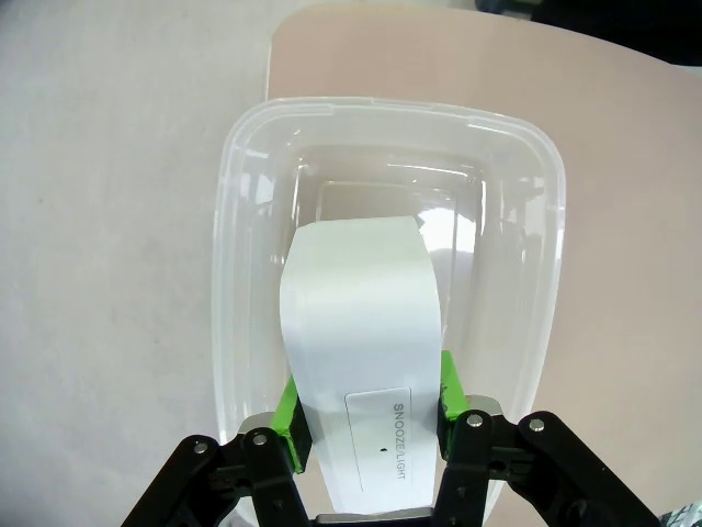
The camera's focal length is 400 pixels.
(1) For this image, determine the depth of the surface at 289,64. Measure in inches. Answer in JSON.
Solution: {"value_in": 12.0}
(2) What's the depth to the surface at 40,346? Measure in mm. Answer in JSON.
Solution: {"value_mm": 1402}
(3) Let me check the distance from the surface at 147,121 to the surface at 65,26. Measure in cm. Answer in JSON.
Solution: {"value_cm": 67.8}
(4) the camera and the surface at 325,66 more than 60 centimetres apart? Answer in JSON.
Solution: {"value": false}
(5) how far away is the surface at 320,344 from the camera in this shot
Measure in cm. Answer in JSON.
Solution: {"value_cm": 11.4}
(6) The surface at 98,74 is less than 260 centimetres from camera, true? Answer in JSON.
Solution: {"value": true}
